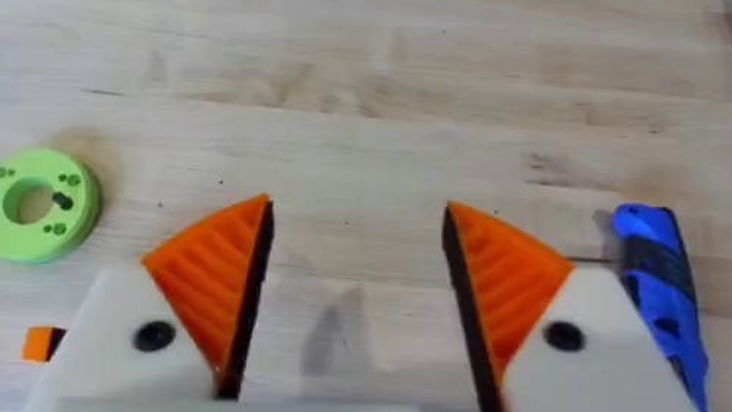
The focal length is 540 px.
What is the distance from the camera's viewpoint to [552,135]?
0.45m

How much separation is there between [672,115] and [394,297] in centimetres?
28.2

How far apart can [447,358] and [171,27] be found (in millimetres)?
360

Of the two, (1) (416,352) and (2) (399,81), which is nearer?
(1) (416,352)

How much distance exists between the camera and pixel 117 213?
1.356ft

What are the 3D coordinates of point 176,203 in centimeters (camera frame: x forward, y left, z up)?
(41.8, 14.9, 0.2)

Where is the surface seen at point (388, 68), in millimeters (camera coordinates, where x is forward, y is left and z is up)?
(464, -19, 118)

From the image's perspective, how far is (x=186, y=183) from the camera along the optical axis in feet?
1.39

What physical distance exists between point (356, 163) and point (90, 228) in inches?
8.33

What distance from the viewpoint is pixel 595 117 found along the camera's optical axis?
45.8cm

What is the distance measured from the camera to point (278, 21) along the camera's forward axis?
18.69 inches

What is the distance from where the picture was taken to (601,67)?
1.553 ft

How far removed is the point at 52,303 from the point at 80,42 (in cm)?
22.6

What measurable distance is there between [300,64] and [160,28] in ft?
0.42

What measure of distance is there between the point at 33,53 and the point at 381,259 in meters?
0.35

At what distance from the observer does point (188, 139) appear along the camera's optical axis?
43.6cm

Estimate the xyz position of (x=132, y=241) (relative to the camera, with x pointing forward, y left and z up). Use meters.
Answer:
(0.407, 0.179, -0.027)

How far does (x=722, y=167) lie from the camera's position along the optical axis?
0.45m

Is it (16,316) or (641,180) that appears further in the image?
(641,180)

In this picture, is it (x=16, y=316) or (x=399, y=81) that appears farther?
(x=399, y=81)

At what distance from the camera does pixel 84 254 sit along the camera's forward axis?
1.319 feet
